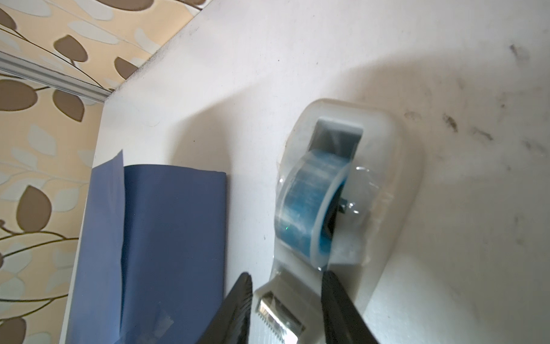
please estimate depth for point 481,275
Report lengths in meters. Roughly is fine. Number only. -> 0.09
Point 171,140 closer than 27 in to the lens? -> Yep.
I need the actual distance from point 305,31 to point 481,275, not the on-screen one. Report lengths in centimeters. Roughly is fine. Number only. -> 19
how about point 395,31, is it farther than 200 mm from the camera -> Nope.
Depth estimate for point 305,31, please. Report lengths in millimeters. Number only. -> 170
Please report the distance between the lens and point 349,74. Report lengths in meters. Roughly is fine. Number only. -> 0.14
